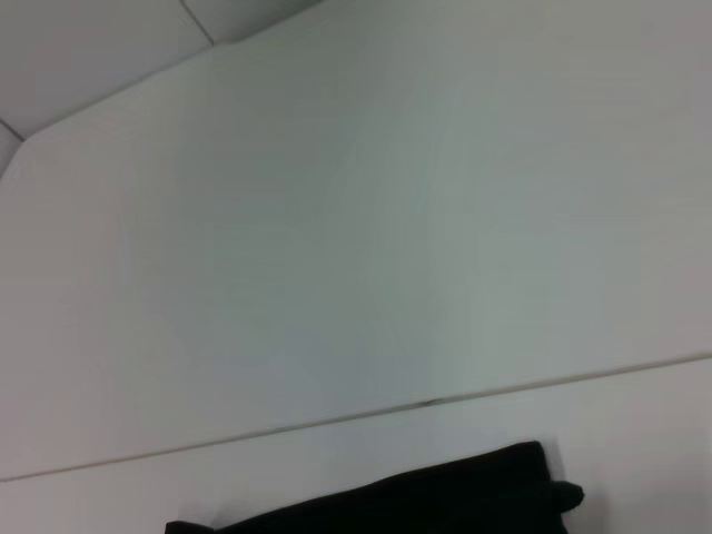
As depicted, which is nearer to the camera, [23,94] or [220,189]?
[220,189]

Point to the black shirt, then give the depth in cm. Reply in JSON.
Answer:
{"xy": [423, 505], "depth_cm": 37.2}

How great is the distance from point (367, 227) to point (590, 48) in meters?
0.225

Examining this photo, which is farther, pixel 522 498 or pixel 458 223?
pixel 458 223

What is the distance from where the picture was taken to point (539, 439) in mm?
365

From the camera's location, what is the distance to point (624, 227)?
41.8cm

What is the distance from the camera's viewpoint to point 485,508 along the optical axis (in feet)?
1.139

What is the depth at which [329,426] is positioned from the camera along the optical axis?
44.0 centimetres

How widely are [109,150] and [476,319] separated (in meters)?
0.646

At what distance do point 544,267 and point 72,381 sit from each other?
435mm

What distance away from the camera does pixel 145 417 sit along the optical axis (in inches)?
21.18

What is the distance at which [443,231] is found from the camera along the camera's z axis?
495 mm

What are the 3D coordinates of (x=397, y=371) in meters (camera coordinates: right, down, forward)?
(0.023, 0.067, 0.439)

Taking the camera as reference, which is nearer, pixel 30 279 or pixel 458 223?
pixel 458 223

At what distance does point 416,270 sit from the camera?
0.485 m

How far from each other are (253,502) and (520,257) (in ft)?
0.771

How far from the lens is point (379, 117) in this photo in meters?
0.627

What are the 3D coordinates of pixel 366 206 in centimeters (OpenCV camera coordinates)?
(0.3, -5.2, 55.8)
